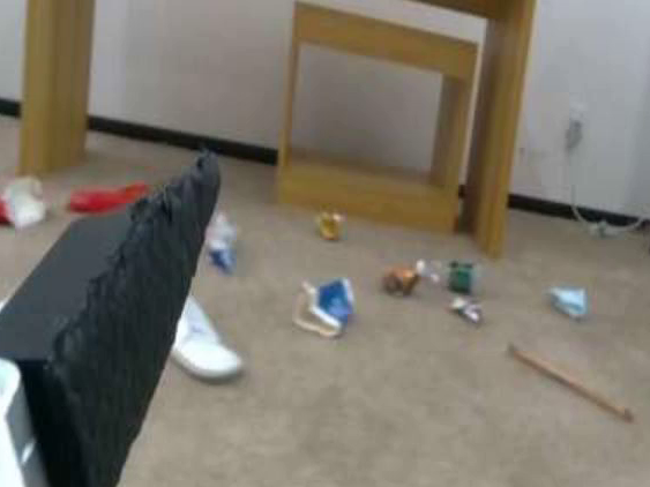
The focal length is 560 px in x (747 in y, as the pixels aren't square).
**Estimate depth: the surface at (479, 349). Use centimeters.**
113.4 centimeters.

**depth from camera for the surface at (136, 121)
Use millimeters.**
2188 millimeters.

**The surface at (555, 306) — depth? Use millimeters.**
1382 millimeters.

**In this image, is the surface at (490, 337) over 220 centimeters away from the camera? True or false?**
False.

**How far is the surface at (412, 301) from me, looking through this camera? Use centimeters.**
128.9 centimeters.

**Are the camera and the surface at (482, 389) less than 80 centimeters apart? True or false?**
False.

